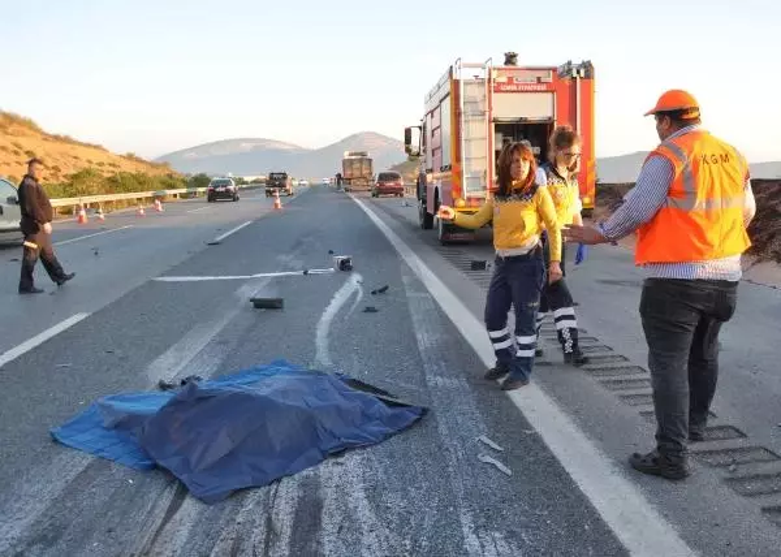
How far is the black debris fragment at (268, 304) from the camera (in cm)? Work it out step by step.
Edges: (250, 302), (283, 303)
Real size ~ 37.7 cm
Size in pixels = sqrt((283 - 250)**2 + (303 - 302)**2) = 33 px
Focal length ~ 740 px
Distance = focal length * real size / size in pixels = 740 * 37.7 / 33 = 845.4 cm
